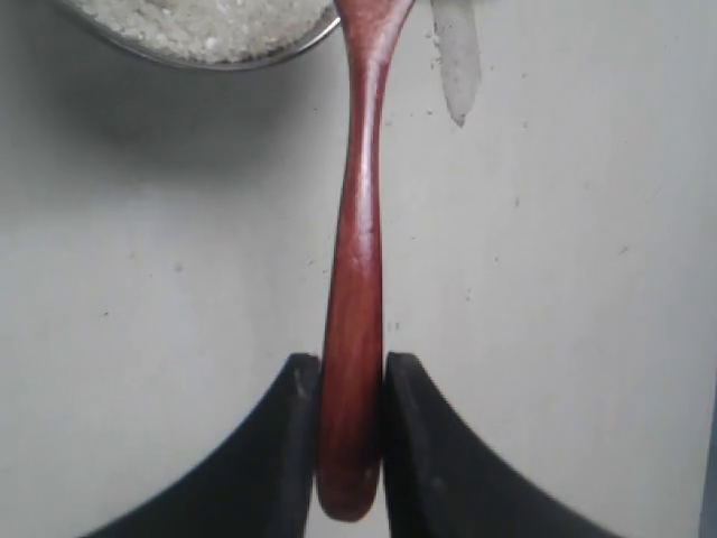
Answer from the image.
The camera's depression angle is 54°.
